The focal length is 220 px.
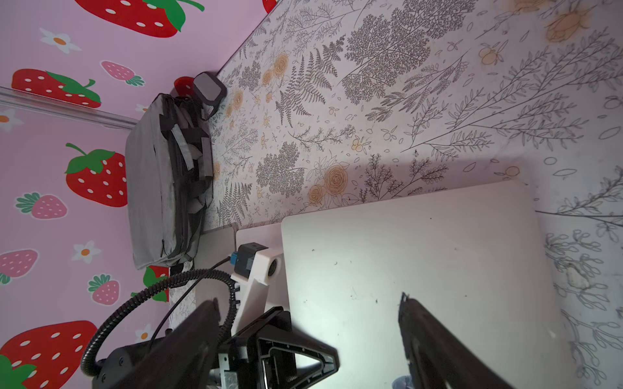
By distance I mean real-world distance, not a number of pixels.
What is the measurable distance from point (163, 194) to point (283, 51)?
16.25 inches

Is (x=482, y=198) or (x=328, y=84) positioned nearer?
(x=482, y=198)

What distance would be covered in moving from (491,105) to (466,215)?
9.9cm

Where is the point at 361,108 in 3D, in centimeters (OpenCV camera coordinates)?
(7.0, -10.0, 28.3)

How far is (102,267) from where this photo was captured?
685mm

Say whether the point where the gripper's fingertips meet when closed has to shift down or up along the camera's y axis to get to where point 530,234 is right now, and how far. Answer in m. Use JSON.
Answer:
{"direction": "up", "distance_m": 0.021}

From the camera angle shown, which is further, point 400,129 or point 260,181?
point 260,181

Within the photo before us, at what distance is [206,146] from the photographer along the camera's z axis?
0.57m

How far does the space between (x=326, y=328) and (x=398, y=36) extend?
0.31m

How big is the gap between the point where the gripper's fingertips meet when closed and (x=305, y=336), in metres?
0.14

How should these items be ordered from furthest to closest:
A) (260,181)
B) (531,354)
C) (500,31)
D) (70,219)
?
(70,219) > (260,181) > (500,31) > (531,354)

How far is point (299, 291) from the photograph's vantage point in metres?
0.22

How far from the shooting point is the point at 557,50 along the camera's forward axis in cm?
17.0

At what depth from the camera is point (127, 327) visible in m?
0.70

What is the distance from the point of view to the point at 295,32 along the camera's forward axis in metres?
0.38

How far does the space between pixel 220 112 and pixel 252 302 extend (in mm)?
467

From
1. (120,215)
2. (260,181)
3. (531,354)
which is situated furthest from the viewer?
(120,215)

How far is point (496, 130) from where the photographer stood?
0.629 feet

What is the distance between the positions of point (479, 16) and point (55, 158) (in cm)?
102.0

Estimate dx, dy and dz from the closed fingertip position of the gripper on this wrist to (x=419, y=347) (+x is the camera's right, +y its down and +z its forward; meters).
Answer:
(0.040, 0.003, -0.015)

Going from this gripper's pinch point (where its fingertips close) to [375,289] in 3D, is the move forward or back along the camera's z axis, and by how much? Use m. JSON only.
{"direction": "forward", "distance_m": 0.098}

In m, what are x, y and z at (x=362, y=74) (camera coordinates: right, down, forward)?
(0.072, -0.142, 0.284)

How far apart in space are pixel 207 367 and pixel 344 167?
0.25 meters

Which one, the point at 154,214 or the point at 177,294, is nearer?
the point at 154,214

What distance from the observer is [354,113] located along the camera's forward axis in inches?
11.39

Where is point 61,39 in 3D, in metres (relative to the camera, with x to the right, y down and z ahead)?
(-0.543, -0.313, 0.480)

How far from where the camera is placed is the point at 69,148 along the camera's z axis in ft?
2.21
